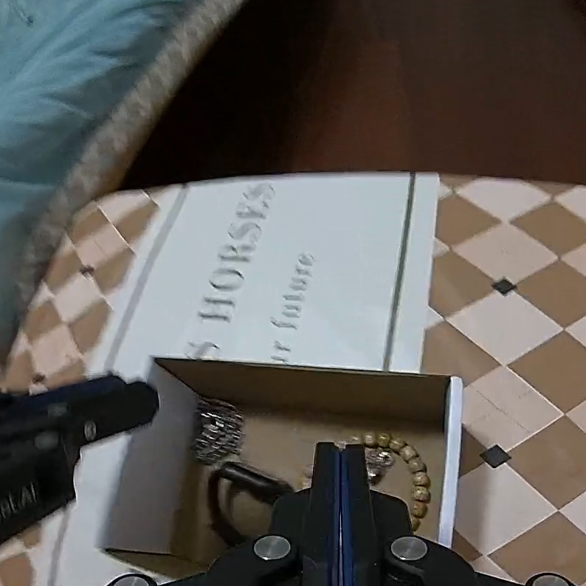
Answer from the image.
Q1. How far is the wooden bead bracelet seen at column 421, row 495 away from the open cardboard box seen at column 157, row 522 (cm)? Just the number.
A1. 16.6

